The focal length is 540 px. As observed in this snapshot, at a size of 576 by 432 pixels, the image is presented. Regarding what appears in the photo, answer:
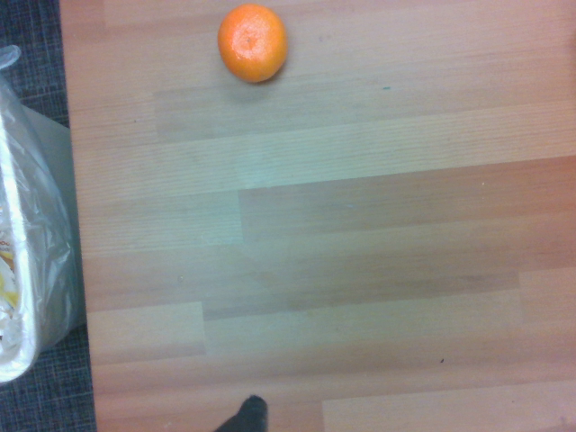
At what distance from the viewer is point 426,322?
1.407 ft

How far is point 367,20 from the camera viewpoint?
44.1 centimetres

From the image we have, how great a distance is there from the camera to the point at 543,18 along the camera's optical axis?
438mm

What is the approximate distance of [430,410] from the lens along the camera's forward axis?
1.395 ft

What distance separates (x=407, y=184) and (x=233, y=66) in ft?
0.537

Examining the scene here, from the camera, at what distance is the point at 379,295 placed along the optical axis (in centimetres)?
43.1

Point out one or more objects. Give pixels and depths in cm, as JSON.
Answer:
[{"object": "tangerine", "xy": [254, 41], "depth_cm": 40.9}]

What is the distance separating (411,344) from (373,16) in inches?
10.33

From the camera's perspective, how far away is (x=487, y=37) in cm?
43.8

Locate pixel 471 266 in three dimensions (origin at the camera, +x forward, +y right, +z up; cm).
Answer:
(43.0, 14.3, -4.4)

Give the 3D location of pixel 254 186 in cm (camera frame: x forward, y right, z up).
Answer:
(43.8, -2.8, 1.9)

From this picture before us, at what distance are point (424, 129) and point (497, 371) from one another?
0.197m

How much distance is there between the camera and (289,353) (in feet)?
1.413

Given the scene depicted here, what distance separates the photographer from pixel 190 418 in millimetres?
430

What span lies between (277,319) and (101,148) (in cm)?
19.8
